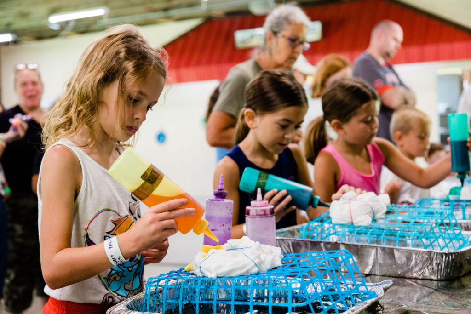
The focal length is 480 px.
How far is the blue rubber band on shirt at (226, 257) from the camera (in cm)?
85.3
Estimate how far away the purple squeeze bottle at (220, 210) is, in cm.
107.4
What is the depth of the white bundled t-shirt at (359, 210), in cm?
137.6
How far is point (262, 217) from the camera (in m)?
1.135
